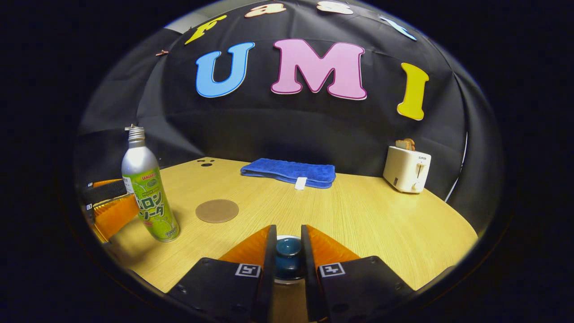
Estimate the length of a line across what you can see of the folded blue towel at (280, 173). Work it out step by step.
Actual span ≈ 35.8 cm
Opposite edges: (240, 170), (334, 179)
Span in pixels = sqrt((334 - 240)^2 + (179 - 170)^2) = 94 px
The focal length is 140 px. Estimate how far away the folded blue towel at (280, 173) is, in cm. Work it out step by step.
Distance from the camera = focal length * actual span / span in pixels = 140 * 35.8 / 94 = 53.3 cm
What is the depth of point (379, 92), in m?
0.41
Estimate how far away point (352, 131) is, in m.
0.53
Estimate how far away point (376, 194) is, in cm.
40.6
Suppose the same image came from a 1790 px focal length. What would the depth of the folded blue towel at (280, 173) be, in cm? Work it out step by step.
Distance from the camera = focal length * actual span / span in pixels = 1790 * 35.8 / 94 = 681.7 cm
